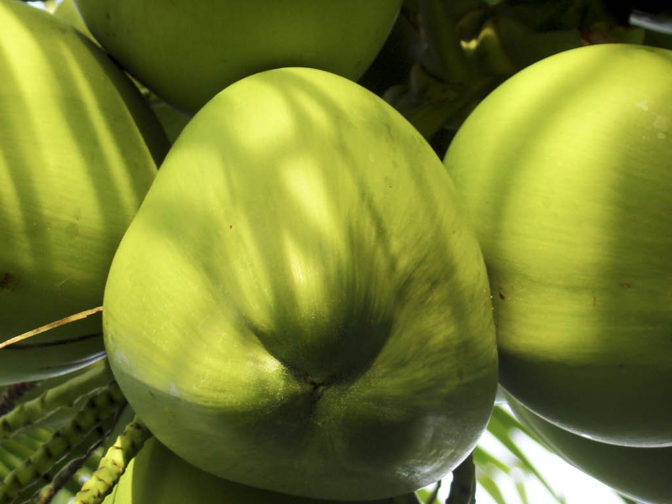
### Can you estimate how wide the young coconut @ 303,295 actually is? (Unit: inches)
6.8

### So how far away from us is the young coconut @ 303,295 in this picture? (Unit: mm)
630

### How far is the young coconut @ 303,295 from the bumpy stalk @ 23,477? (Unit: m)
0.184

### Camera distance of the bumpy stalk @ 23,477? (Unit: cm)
72.0

